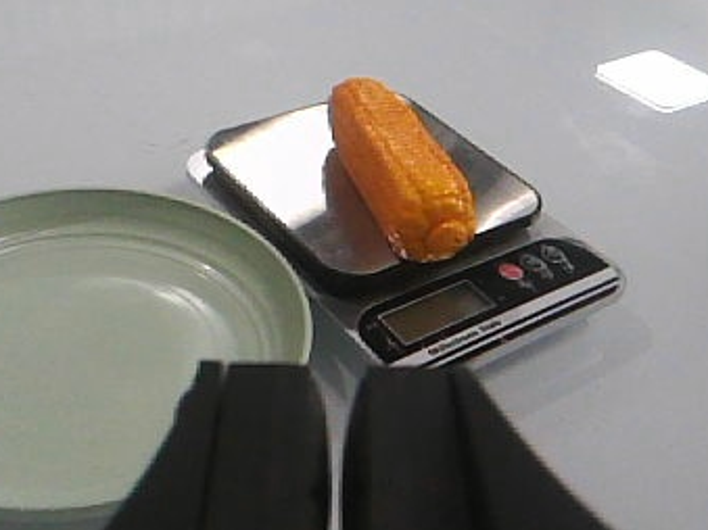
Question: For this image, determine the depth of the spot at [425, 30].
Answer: The depth is 76.4 cm.

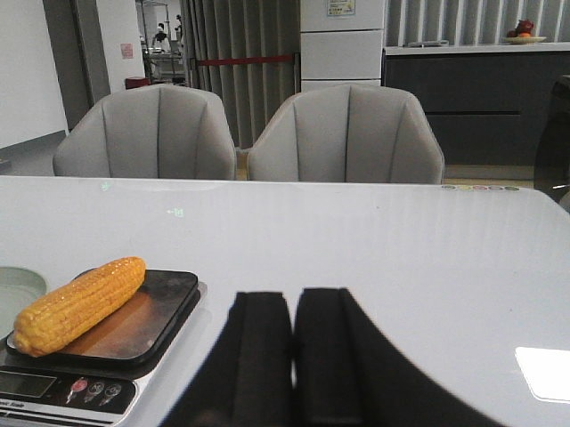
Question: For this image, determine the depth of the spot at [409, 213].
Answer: The depth is 72.0 cm.

